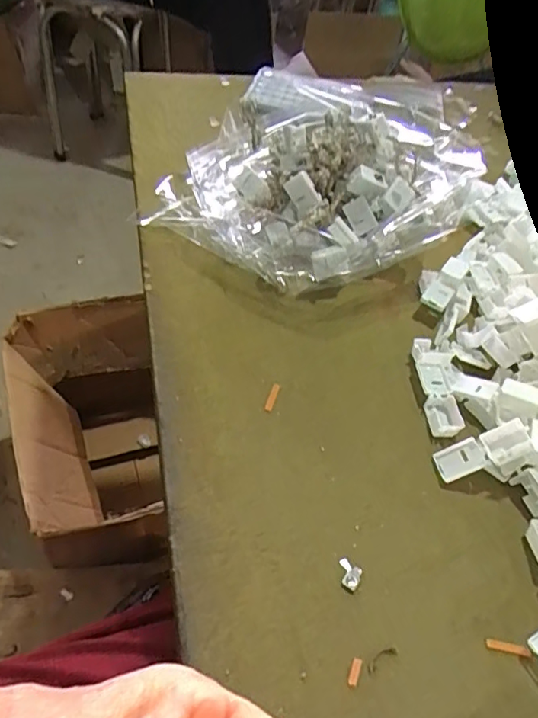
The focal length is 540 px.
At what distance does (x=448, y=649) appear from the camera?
0.27m

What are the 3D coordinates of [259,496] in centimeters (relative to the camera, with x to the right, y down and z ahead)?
(-0.5, 7.7, 30.5)

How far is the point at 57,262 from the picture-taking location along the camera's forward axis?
1.45 meters

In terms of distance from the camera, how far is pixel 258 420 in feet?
1.11

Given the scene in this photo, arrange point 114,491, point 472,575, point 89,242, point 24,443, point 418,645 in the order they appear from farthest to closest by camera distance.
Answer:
point 89,242
point 114,491
point 24,443
point 472,575
point 418,645

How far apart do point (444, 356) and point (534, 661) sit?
189 millimetres

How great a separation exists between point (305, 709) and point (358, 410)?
0.564ft

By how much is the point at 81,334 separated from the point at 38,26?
111.6cm

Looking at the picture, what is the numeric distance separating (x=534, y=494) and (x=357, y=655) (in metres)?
0.15

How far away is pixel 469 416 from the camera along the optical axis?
365mm

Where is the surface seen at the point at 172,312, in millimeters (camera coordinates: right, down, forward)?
(-70, -34, 392)

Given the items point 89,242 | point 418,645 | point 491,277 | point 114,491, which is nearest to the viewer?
point 418,645

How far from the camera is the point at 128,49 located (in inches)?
64.79

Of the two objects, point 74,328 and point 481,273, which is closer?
point 481,273

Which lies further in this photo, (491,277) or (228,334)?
(491,277)

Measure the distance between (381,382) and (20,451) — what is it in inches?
21.77

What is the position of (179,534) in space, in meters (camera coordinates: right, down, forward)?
(-0.047, 0.093, 0.287)

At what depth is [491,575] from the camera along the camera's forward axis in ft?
0.96

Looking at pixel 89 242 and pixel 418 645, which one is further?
pixel 89 242

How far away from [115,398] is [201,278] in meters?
0.74

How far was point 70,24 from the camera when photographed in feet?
4.89

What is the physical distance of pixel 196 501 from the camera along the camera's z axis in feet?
0.98

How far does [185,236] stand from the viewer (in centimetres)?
45.2
